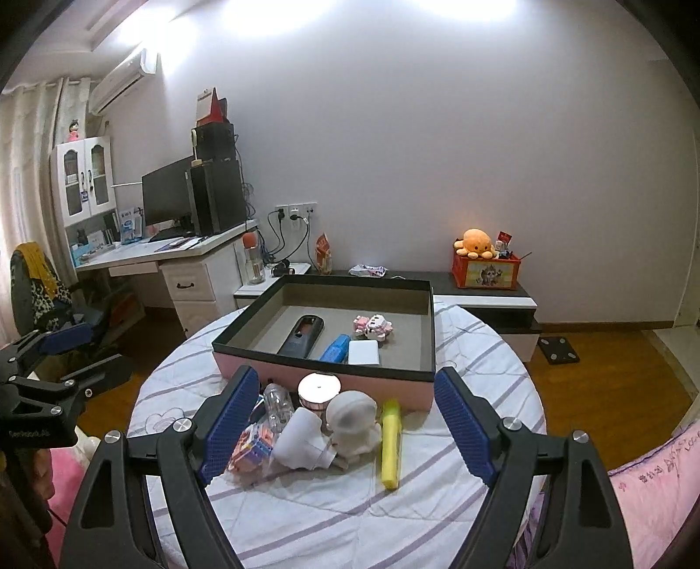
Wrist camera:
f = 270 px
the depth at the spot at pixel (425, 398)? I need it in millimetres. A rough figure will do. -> 267 mm.
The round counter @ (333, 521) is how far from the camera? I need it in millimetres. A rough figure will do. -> 169 mm.
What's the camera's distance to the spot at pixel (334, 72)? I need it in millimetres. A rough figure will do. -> 1012 mm.
